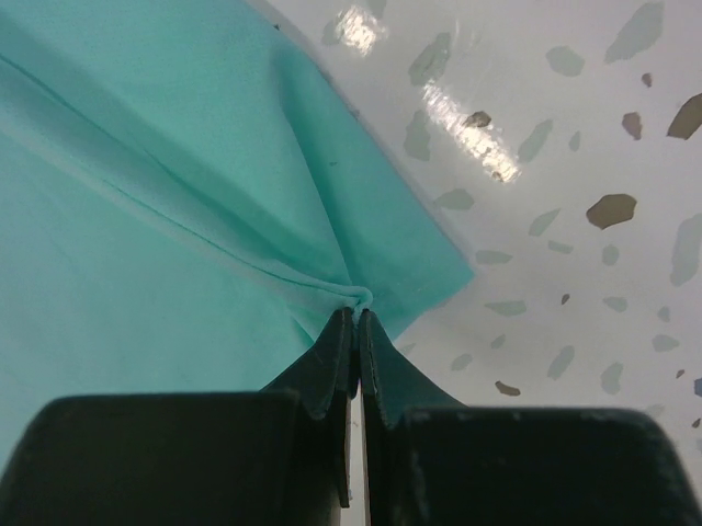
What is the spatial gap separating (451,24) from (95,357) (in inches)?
8.72

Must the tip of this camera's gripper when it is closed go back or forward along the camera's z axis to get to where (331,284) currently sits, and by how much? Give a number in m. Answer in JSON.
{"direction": "forward", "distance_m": 0.022}

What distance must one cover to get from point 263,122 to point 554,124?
0.356 feet

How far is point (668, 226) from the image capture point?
0.17 meters

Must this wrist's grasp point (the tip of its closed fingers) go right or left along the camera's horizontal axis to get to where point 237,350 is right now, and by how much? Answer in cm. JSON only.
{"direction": "left", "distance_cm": 5.7}

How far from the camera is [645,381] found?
20.6 centimetres

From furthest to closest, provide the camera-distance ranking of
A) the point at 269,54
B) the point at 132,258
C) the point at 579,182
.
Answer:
the point at 132,258, the point at 579,182, the point at 269,54

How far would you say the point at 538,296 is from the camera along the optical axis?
19.1 cm

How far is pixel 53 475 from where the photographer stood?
0.03 meters

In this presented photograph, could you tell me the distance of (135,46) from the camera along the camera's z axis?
15.2 centimetres

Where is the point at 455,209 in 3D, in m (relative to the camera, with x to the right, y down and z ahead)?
(0.039, -0.025, 0.176)

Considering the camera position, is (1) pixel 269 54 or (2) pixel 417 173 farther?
(2) pixel 417 173

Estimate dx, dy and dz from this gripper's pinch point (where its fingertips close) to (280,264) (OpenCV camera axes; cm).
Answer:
(-3.1, -2.0, 2.8)

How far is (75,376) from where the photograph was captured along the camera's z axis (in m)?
0.22

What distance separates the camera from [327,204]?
172 millimetres

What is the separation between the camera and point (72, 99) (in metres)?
0.16

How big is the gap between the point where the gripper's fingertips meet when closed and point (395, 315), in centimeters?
4.5

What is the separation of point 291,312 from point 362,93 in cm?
9.5

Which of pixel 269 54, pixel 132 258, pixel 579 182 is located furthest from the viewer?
pixel 132 258

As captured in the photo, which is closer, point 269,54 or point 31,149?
point 269,54

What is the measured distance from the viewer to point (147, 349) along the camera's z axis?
0.21 meters

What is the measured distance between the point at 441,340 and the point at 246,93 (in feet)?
0.44

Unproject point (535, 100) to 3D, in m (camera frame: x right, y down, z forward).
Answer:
(0.065, -0.063, 0.158)

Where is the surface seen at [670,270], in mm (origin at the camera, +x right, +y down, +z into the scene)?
(133, 0, 183)

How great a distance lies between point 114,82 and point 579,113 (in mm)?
173

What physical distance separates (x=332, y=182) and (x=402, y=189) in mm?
28

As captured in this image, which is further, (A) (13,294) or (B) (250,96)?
(A) (13,294)
